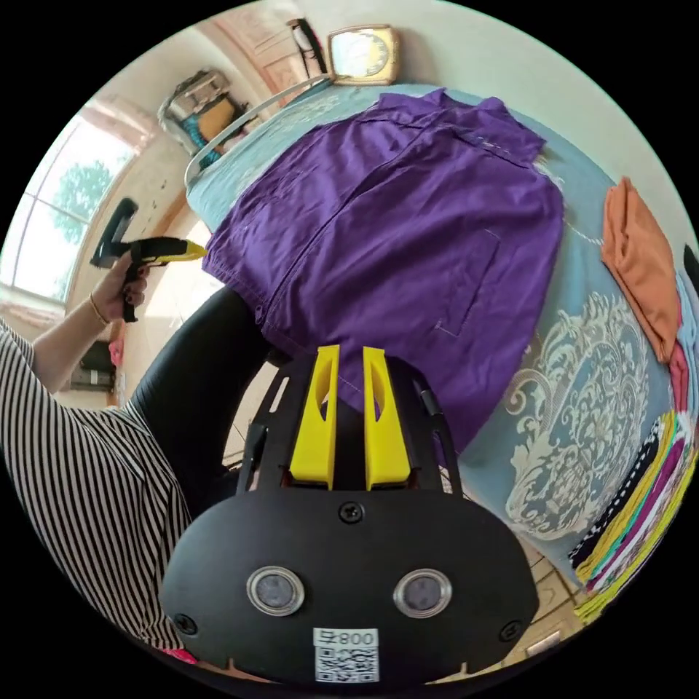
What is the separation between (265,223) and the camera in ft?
1.042

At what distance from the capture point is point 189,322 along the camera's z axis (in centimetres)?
27.9

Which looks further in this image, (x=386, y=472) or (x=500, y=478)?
(x=500, y=478)

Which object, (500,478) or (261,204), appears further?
(261,204)

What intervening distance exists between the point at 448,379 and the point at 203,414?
373 millimetres

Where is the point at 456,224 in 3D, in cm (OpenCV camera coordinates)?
(15.9, -20.2, 25.3)

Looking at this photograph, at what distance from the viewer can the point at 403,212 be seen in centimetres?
27.5

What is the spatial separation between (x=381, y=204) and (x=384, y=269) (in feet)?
0.430

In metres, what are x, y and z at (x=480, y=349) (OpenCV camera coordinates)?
(0.163, -0.009, 0.233)

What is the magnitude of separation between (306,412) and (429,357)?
0.201m

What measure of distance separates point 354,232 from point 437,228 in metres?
0.126

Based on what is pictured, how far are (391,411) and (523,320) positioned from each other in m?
0.271

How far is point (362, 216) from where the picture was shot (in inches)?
11.01

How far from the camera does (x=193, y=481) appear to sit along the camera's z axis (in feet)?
0.753

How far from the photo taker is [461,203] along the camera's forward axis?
0.833ft

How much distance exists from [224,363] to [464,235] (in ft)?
1.404

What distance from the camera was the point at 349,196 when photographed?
289 millimetres

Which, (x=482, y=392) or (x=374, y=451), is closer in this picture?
(x=374, y=451)

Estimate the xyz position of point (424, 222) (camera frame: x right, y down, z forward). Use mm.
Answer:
(109, -205, 265)

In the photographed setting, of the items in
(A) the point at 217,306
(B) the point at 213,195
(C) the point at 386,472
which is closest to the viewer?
(C) the point at 386,472

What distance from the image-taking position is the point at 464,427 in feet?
0.729

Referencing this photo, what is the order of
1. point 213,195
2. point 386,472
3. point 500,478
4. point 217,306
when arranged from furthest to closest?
point 213,195
point 217,306
point 500,478
point 386,472

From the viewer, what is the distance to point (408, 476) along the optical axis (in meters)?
0.061
